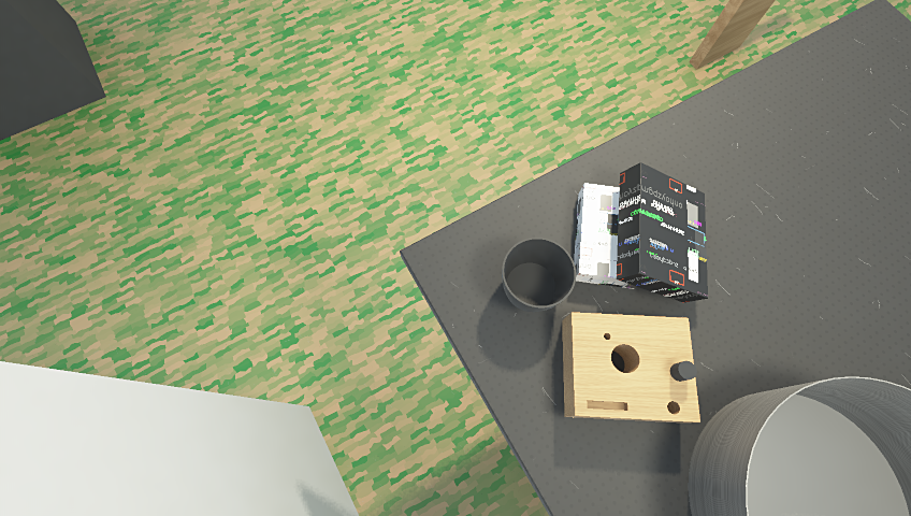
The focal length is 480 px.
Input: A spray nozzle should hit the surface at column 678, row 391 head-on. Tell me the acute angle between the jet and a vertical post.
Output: roughly 0°
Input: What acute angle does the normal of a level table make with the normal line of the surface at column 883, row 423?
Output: roughly 87°
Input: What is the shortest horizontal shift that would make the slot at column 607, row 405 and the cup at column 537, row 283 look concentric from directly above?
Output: roughly 6.4 inches
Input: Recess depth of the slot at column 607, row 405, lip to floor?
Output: roughly 0.4 inches
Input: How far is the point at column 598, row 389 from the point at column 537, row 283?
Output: roughly 6.0 inches
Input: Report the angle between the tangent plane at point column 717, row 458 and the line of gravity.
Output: roughly 3°
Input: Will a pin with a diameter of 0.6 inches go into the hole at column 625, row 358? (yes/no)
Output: yes
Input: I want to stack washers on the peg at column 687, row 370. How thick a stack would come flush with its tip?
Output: roughly 0.8 inches
